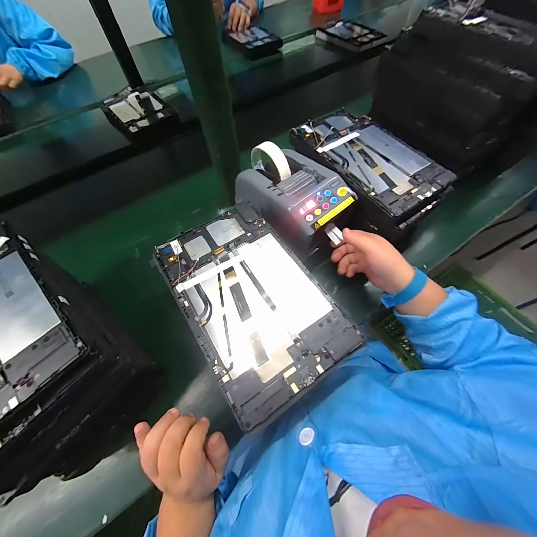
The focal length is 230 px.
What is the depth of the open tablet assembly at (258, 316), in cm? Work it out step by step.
Edge pixels: (217, 217), (306, 390)
Real span ≈ 23.0 cm
Apparent span = √((306 - 217)² + (390 - 217)²) = 195 px
Depth = focal length × real span / apparent span = 230 × 23.0 / 195 = 27.1 cm
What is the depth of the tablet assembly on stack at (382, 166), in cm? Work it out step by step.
Edge pixels: (304, 122), (432, 206)
Real span ≈ 25.0 cm
Apparent span = √((432 - 304)² + (206 - 122)²) = 153 px
Depth = focal length × real span / apparent span = 230 × 25.0 / 153 = 37.6 cm
